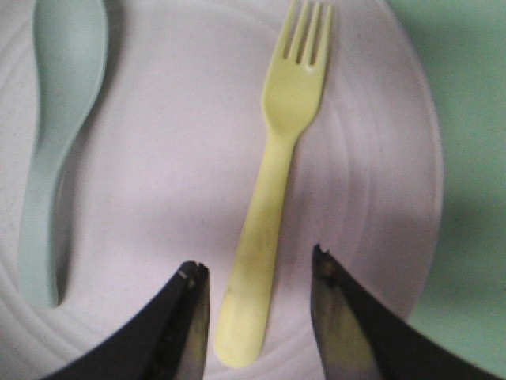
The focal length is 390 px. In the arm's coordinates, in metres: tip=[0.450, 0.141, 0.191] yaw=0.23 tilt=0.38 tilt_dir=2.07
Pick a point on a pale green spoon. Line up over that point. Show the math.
Pale green spoon: at (69, 27)
Spot straight below the gripper: (272, 255)
Gap right in the picture ≈ -0.081 m
Gap up in the picture ≈ 0.098 m
Picture right, in the arm's axes = (cos(yaw), sin(yaw)) = (cos(0.23), sin(0.23)) = (0.974, 0.228)
Picture up, in the arm's axes = (-sin(yaw), cos(yaw)) = (-0.228, 0.974)
Move = gap right * picture right + gap up * picture up = -0.081 * (0.974, 0.228) + 0.098 * (-0.228, 0.974) = (-0.101, 0.077) m
New position = tip + move = (0.450, 0.141) + (-0.101, 0.077) = (0.349, 0.218) m
Length of the move = sqrt((-0.101)^2 + 0.077^2) = 0.127 m
Lined up already (within 0.02 m)? 0.127 >= 0.02, so no
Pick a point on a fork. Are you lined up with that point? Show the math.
Fork: at (296, 74)
Spot straight below the gripper: (272, 255)
Gap right in the picture ≈ 0.012 m
Gap up in the picture ≈ 0.077 m
Picture right, in the arm's axes = (cos(yaw), sin(yaw)) = (cos(0.23), sin(0.23)) = (0.974, 0.228)
Picture up, in the arm's axes = (-sin(yaw), cos(yaw)) = (-0.228, 0.974)
Move = gap right * picture right + gap up * picture up = 0.012 * (0.974, 0.228) + 0.077 * (-0.228, 0.974) = (-0.006, 0.078) m
New position = tip + move = (0.450, 0.141) + (-0.006, 0.078) = (0.444, 0.219) m
Length of the move = sqrt((-0.006)^2 + 0.078^2) = 0.078 m
Lined up (within 0.02 m)? 0.078 >= 0.02, so no
